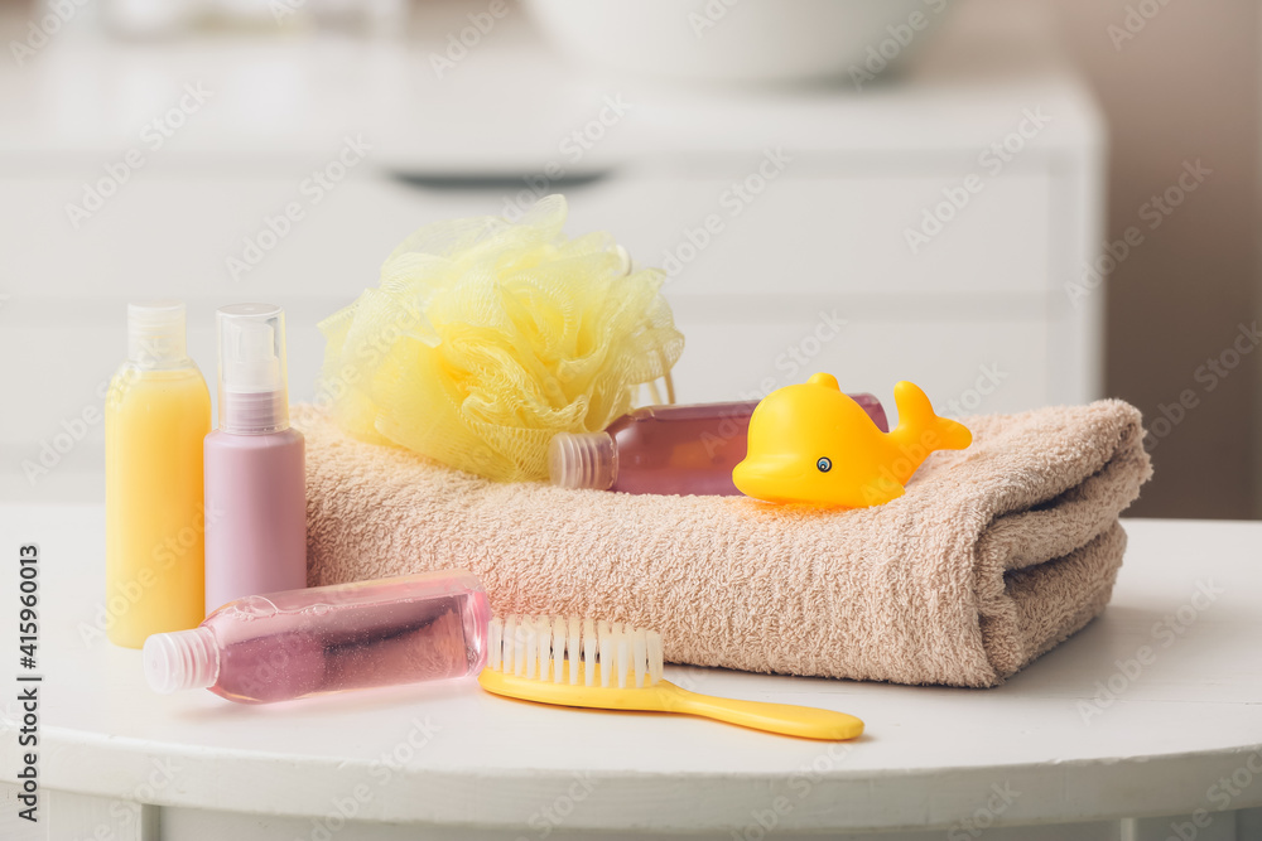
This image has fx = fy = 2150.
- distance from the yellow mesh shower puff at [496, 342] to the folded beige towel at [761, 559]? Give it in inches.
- Approx. 6.3 inches.
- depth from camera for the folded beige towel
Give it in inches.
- Approx. 31.3 inches.
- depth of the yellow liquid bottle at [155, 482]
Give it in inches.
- Approx. 32.7 inches.
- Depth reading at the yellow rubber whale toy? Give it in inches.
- Approx. 32.3 inches.
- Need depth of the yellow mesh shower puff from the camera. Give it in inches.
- Approx. 34.7 inches.
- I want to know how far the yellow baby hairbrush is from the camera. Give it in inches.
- Approx. 31.0 inches.
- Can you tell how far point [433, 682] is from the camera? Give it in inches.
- Approx. 32.1 inches.
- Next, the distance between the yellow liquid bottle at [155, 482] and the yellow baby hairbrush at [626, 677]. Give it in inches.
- Approx. 7.8 inches.
